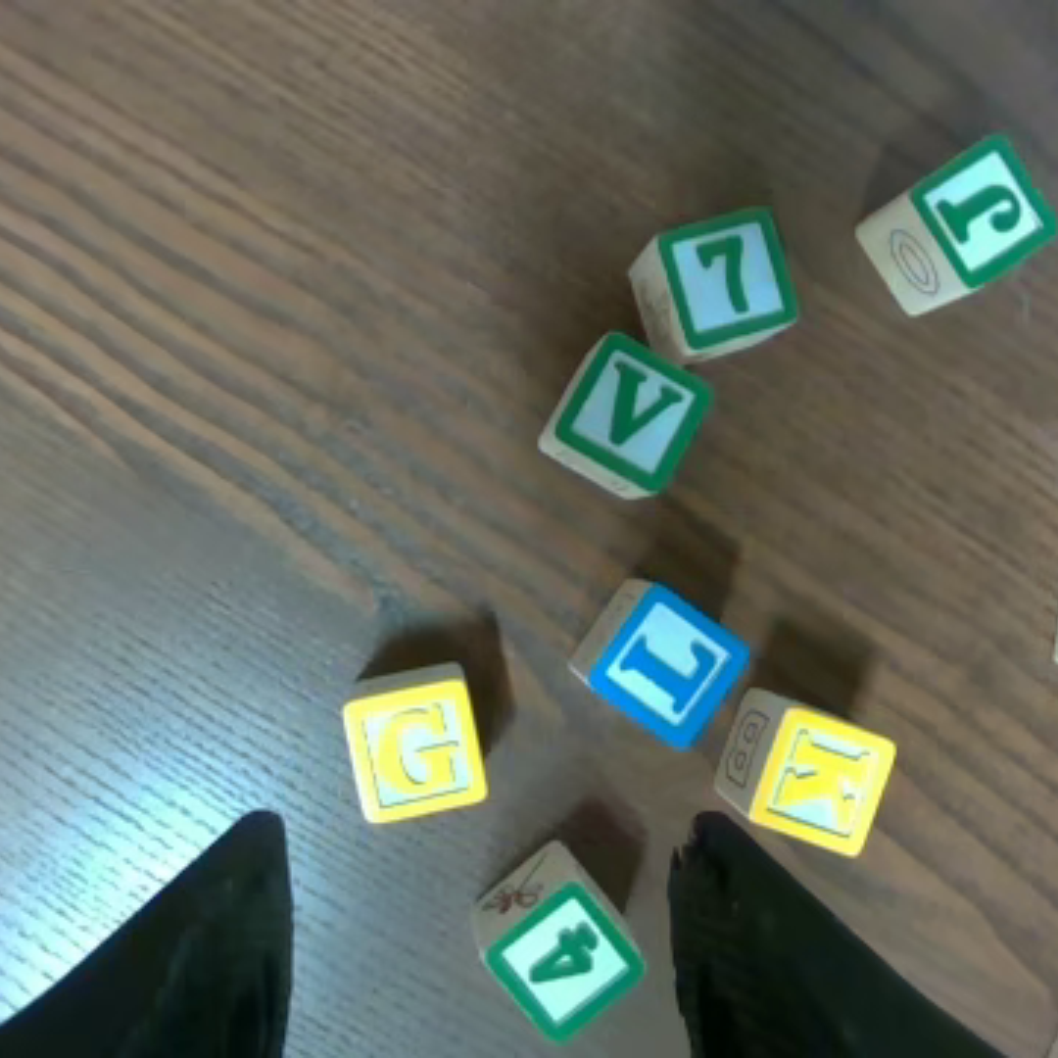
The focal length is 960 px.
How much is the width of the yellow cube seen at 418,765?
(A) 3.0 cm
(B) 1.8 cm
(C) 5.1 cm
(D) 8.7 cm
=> A
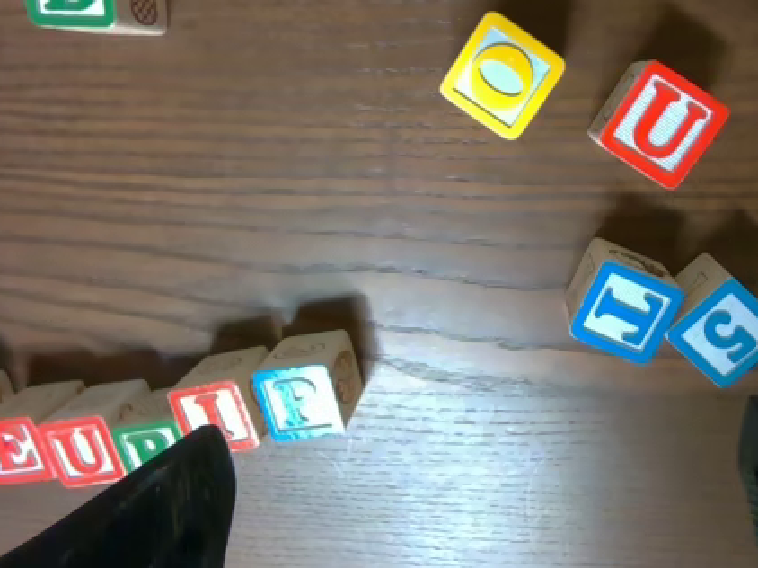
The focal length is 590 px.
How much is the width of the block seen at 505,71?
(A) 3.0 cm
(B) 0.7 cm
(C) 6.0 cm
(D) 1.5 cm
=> A
